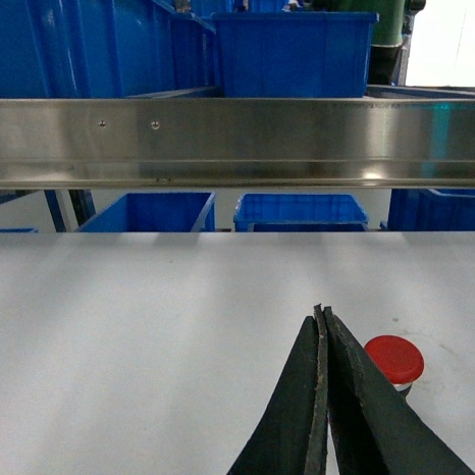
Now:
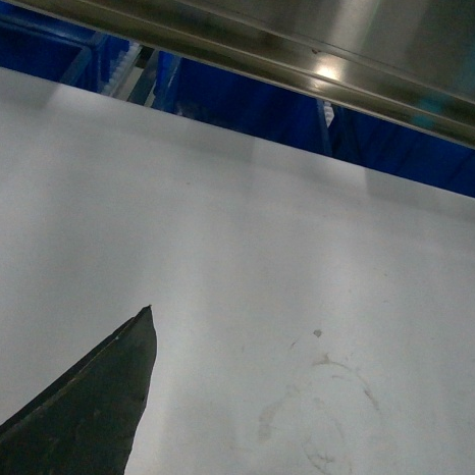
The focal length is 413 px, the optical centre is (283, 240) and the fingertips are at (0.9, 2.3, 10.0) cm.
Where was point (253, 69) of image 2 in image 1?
[309, 185]
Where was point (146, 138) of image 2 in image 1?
[255, 246]
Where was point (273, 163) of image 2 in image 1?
[337, 242]
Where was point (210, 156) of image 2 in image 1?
[296, 246]
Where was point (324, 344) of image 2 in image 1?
[402, 324]
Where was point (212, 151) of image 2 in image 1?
[296, 244]
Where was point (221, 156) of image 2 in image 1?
[303, 245]
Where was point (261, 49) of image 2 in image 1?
[311, 173]
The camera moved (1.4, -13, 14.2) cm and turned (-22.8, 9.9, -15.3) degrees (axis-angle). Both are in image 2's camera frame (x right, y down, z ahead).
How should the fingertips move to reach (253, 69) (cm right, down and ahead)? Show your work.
Match in image 1: (309, 185)
Lens distortion: small
With the camera's turn undone = (309, 185) rotated by (22.8, -9.9, 15.3) degrees = (276, 0)
Disparity in y = 0 - 69 = -69 px
Pixels from centre = 0 - 240 = -240 px
Depth = (focal length * move down - pixels from centre * move ahead) / disparity = (413 * (-13) - (-240) * 14.2) / (-69) = (-5369 - (-3408)) / (-69) = -1961 / (-69) = 28.4 cm
Right of the camera = (x - centre x) * depth / focal length = (253 - 283) * 28.4 / 413 = -2.1 cm
Down from the camera = (y - centre y) * depth / focal length = (69 - 240) * 28.4 / 413 = -11.8 cm
Offset = (right, down, depth) - fingertips = (-2.1, -11.8, 28.4) - (0.9, 2.3, 10.0) = (-3.0, -14.1, 18.4) cm
Between the fingers? no
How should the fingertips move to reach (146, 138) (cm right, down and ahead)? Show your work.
Match in image 1: (255, 246)
Lens distortion: small
With the camera's turn undone = (255, 246) rotated by (22.8, -9.9, 15.3) degrees = (199, 54)
Disparity in y = 54 - 138 = -84 px
Pixels from centre = 54 - 240 = -186 px
Depth = (focal length * move down - pixels from centre * move ahead) / disparity = (413 * (-13) - (-186) * 14.2) / (-84) = (-5369 - (-2641.2)) / (-84) = -2727.8 / (-84) = 32.5 cm
Right of the camera: about -10.9 cm
Down from the camera: about -8.2 cm
Offset = (right, down, depth) - fingertips = (-10.9, -8.2, 32.5) - (0.9, 2.3, 10.0) = (-11.8, -10.5, 22.5) cm
Between the fingers? no
